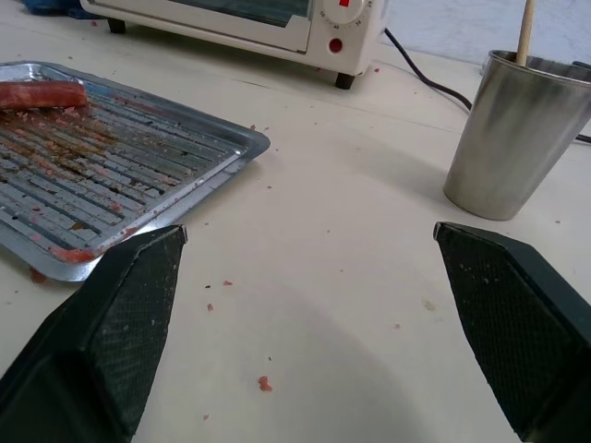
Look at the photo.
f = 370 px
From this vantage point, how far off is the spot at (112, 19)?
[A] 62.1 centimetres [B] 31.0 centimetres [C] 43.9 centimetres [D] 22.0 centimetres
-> C
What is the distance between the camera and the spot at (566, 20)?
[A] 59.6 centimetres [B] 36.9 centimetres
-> A
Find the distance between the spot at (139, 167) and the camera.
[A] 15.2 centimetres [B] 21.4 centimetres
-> B
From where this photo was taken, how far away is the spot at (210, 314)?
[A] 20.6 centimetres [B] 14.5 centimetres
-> B
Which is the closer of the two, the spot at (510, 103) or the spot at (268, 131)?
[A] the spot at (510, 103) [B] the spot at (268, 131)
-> A
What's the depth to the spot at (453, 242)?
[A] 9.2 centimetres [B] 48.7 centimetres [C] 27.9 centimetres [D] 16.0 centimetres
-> A
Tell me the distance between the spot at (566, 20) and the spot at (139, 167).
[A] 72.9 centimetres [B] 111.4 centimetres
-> A
